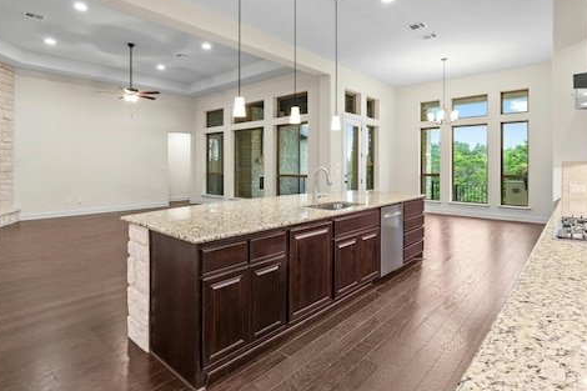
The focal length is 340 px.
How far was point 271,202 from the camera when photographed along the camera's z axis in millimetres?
3605

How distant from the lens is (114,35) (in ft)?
18.8

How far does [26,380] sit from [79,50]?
21.5ft

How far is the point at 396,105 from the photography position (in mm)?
9329

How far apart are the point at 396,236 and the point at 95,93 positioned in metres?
7.94

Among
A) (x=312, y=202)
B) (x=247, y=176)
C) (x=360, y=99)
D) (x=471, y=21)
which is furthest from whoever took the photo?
(x=247, y=176)

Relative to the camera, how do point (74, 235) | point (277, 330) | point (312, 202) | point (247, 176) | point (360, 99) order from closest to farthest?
point (277, 330)
point (312, 202)
point (74, 235)
point (360, 99)
point (247, 176)

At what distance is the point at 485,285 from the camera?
383cm

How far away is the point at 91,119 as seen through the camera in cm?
819

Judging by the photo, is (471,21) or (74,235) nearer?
(471,21)

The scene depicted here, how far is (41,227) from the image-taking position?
6.57 meters

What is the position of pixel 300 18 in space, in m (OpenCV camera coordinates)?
(0.09, -2.61, 4.82)

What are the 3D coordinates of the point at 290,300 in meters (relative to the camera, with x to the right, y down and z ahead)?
(-0.03, 0.78, 2.66)

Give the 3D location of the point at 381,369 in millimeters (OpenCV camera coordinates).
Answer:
(566, 1115, 2352)

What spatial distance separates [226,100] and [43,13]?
5.06 meters

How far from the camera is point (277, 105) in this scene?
8.35 m

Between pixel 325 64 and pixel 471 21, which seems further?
pixel 325 64

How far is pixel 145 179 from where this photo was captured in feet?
30.8

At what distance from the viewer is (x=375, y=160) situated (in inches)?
345

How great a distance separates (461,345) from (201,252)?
2.02m

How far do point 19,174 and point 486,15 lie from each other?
9.23 meters

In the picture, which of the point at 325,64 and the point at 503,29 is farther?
the point at 325,64

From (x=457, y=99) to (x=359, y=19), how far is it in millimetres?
4591
